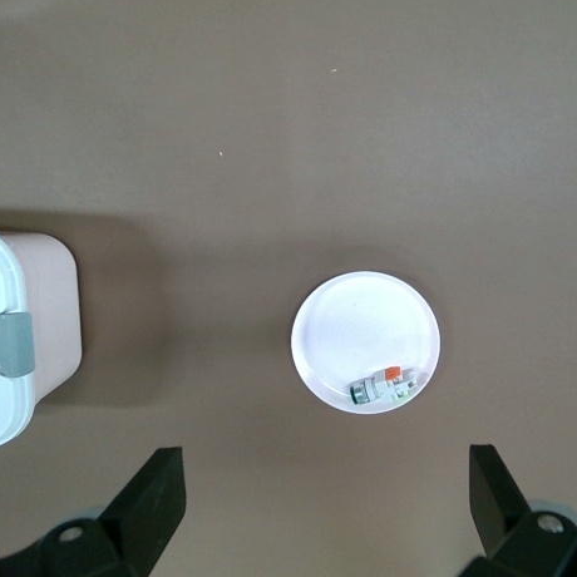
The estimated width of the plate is eighteen centimetres.
